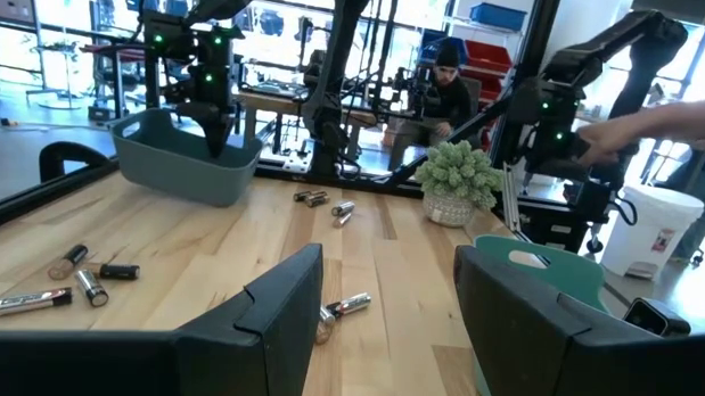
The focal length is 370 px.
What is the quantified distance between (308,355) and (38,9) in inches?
167.23

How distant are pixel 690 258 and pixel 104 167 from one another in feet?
9.53

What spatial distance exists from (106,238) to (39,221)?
8.2cm

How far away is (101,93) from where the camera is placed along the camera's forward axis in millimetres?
3349

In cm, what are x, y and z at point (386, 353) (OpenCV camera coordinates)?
(2.8, 12.9, 30.4)

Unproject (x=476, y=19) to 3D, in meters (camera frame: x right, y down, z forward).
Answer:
(0.917, -1.315, 2.694)

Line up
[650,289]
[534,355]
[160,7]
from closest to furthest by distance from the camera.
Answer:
1. [534,355]
2. [160,7]
3. [650,289]

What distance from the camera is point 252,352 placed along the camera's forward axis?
0.182 ft

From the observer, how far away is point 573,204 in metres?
0.72

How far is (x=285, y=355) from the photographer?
0.231ft

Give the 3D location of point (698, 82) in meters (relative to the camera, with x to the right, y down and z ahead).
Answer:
(2.664, -0.889, 2.767)

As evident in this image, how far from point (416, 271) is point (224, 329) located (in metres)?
0.38

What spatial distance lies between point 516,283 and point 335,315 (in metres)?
0.28

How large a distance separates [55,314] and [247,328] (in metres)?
0.32

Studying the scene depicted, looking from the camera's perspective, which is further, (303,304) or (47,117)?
(47,117)

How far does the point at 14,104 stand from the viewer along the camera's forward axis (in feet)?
10.56

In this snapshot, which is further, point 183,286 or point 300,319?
point 183,286

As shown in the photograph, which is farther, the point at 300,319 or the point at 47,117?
the point at 47,117

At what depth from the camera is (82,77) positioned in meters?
3.29

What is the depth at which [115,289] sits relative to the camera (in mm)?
325

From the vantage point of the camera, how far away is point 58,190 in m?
0.46

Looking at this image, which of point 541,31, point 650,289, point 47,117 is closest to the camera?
point 541,31

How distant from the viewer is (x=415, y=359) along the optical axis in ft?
0.99
